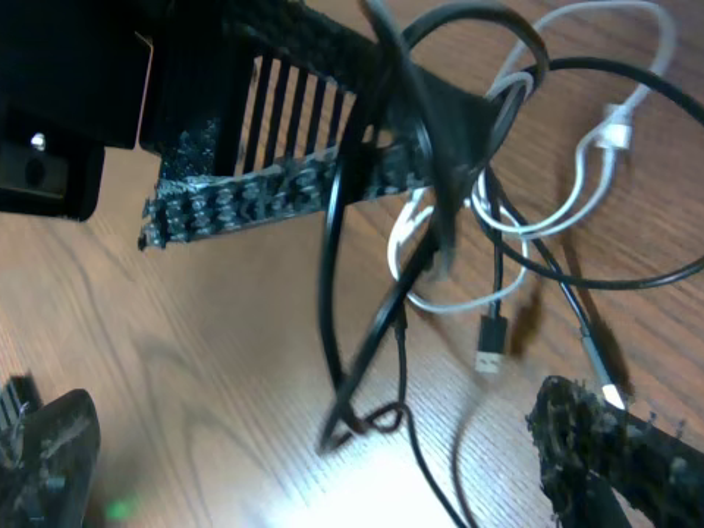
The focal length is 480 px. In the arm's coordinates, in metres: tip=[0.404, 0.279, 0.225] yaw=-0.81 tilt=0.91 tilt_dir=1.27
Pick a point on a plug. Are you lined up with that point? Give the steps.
Plug: at (493, 324)
Where the gripper would land if it went straight down: (515, 430)
Error right in the image ≈ -0.004 m
Error up in the image ≈ 0.061 m
Image right, in the arm's axes = (cos(yaw), sin(yaw)) = (cos(-0.81), sin(-0.81)) = (0.689, -0.724)
Image up, in the arm's axes = (-sin(yaw), cos(yaw)) = (0.724, 0.689)
Move = error right × image right + error up × image up = -0.004 × (0.689, -0.724) + 0.061 × (0.724, 0.689) = (0.041, 0.045) m
New position = tip + move = (0.404, 0.279) + (0.041, 0.045) = (0.445, 0.324) m
Length of the move = √(0.041² + 0.045²) = 0.061 m
Lined up (within 0.02 m)? 0.061 ≥ 0.02, so no
